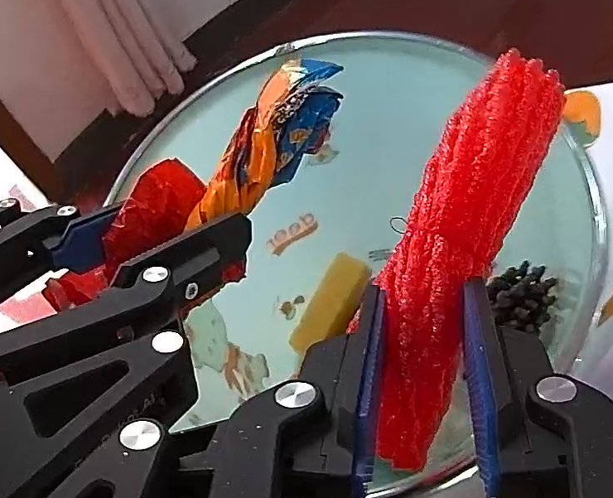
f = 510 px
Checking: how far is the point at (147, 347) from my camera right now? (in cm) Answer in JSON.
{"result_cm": 11.0}
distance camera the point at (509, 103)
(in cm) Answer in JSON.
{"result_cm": 11.6}
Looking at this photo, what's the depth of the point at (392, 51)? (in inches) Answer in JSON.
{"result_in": 9.6}
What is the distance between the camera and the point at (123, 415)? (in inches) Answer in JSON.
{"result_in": 3.8}
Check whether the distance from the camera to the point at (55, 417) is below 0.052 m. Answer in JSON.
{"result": false}
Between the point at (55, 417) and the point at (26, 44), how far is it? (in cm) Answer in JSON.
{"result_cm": 102.2}
